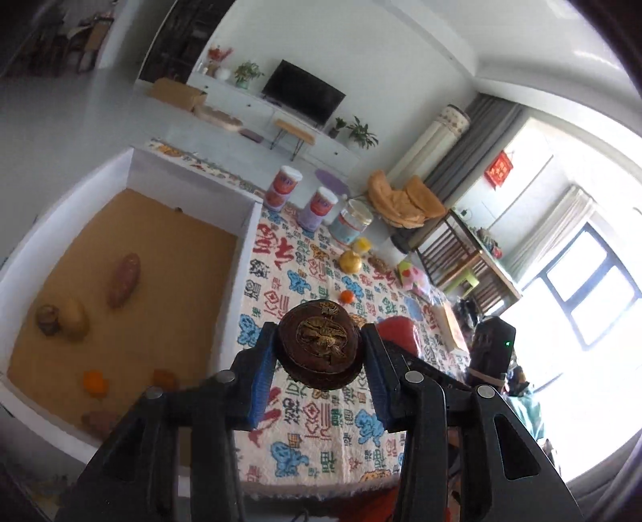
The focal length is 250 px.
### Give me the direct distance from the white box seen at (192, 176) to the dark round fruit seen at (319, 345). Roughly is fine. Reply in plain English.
The 3D distance between the white box seen at (192, 176) and the dark round fruit seen at (319, 345) comes to 0.4 m.

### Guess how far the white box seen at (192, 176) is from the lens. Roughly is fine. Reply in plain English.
Seen from the camera, the white box seen at (192, 176) lies at a depth of 0.4 m.

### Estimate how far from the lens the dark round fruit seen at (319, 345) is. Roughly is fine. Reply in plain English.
The range from the camera to the dark round fruit seen at (319, 345) is 0.1 m.

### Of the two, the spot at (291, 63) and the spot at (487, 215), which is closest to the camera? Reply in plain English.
Out of the spot at (291, 63) and the spot at (487, 215), closest to the camera is the spot at (291, 63).

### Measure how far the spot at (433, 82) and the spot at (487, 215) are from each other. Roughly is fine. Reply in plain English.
Measured point to point, the spot at (433, 82) and the spot at (487, 215) are 1.8 m apart.

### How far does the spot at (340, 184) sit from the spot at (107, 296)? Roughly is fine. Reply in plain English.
The 3D distance between the spot at (107, 296) and the spot at (340, 184) comes to 2.8 m.

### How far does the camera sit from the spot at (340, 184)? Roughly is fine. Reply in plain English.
The range from the camera to the spot at (340, 184) is 2.9 m.

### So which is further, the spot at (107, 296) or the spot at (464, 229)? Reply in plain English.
From the camera's viewpoint, the farther of the spot at (107, 296) and the spot at (464, 229) is the spot at (464, 229).

